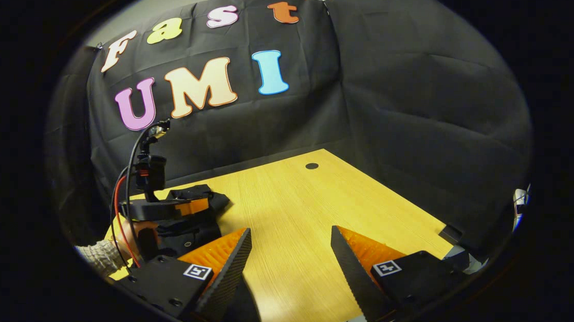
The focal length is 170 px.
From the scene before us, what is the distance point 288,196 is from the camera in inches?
19.60

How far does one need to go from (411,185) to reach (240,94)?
1.036m

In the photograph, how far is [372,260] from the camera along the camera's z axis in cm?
7.7

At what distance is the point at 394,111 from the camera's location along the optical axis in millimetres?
690

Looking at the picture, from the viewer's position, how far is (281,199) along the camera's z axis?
0.488 metres

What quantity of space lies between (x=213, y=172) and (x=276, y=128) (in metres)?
0.436

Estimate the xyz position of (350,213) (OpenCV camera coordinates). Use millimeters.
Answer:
(161, 148, 387)

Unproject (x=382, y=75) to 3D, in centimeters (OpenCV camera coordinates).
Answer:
(48.2, -49.8, 65.8)

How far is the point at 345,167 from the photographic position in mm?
609

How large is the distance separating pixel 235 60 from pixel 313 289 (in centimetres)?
102.9

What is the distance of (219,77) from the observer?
0.711m

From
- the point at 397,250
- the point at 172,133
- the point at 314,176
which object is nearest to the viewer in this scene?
the point at 397,250

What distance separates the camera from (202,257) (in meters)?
0.084

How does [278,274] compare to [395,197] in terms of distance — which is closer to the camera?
[278,274]

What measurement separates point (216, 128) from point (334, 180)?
626 mm

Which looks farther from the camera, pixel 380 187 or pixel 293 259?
pixel 380 187

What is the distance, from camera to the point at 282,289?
0.712 ft

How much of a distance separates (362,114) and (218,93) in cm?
79.1

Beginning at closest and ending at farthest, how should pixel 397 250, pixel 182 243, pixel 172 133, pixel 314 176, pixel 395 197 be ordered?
pixel 397 250
pixel 182 243
pixel 395 197
pixel 314 176
pixel 172 133

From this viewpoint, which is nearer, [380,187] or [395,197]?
[395,197]

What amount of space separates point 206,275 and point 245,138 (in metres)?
0.844

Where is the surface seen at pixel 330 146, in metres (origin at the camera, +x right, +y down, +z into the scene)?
(0.270, -0.103, 1.033)

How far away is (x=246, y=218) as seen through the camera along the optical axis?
16.69 inches
